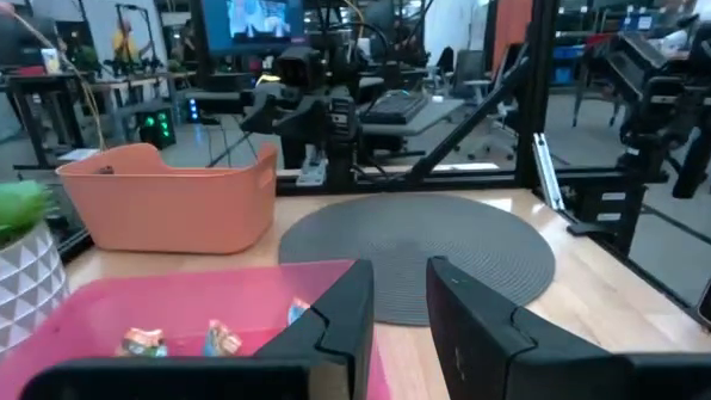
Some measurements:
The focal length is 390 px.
Can you tell if point (345, 355) is closer to the camera than point (205, 112)?
Answer: yes
Point (345, 355) and point (667, 269): distance? In cm, please.
Answer: 262.7 centimetres
Which one is deeper in the image, point (109, 160) or point (667, 269)?
Answer: point (667, 269)
